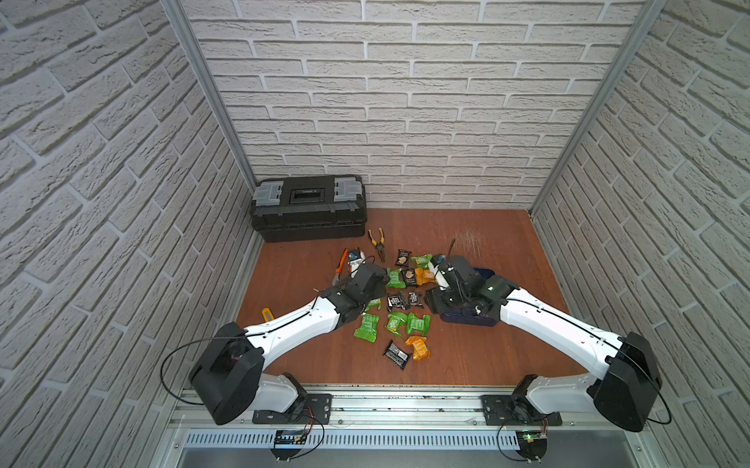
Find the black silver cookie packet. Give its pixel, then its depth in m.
(392, 302), 0.936 m
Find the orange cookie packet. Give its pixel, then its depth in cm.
(419, 344), 85.5 cm
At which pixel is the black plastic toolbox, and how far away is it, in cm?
(300, 208), 99.4 cm
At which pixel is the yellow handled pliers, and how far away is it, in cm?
(383, 238), 111.6 cm
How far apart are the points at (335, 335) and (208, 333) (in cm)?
40.3
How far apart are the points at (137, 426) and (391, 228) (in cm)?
91.7
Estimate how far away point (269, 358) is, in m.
0.46
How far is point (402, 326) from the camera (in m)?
0.90
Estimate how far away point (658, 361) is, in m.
0.70
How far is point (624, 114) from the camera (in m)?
0.80
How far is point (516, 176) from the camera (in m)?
1.13
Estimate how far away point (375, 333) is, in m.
0.88
